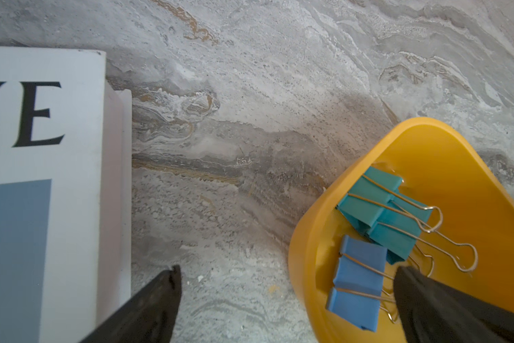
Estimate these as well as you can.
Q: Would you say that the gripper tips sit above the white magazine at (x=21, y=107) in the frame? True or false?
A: False
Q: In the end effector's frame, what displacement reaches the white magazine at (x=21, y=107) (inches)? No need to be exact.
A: Left 5in, up 2in, forward 2in
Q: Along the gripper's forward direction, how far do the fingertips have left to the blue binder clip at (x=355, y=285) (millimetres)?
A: About 37mm
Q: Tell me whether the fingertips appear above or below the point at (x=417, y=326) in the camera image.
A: Above
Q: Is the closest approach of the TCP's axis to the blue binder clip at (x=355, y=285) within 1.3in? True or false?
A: False
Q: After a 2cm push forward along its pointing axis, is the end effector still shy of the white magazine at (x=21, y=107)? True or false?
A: True
